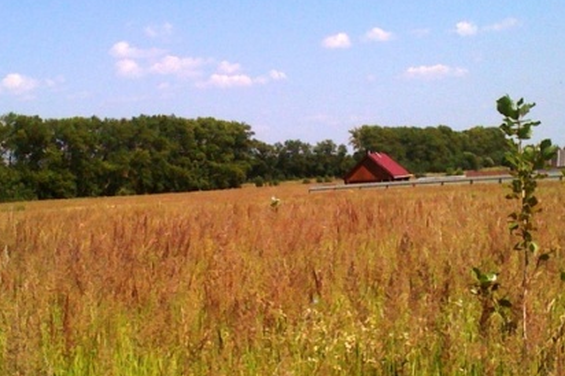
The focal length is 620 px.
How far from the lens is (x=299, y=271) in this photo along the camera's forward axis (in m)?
4.38

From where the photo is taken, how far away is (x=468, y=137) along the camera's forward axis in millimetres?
62352

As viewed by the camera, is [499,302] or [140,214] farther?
[140,214]

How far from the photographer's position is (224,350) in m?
2.85

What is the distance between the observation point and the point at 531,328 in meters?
2.96

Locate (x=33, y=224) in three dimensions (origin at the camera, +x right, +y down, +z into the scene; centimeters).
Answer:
(-296, 44, 716)

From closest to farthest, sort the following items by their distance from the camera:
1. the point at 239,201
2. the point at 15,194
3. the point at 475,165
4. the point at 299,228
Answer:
the point at 475,165 < the point at 299,228 < the point at 239,201 < the point at 15,194

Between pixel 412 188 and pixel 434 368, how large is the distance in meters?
29.4

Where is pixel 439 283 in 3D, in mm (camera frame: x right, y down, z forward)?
(932, 569, 3919)

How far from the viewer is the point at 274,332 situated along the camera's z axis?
10.6 ft

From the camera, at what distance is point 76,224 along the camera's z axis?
295 inches

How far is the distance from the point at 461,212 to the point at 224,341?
5625mm

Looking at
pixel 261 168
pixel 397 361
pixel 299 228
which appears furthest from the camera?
pixel 261 168

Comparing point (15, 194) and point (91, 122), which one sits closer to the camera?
point (15, 194)

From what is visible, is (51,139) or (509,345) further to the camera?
(51,139)

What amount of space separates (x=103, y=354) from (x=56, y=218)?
254 inches

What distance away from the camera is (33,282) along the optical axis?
3791 millimetres

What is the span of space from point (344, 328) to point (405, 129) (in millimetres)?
69136

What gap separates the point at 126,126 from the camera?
69462mm

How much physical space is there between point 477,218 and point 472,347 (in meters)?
4.45

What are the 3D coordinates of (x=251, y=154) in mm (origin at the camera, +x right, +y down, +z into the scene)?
(-3984, -4262, 78638)

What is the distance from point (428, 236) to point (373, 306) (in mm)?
2215

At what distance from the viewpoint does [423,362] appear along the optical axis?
2956 millimetres
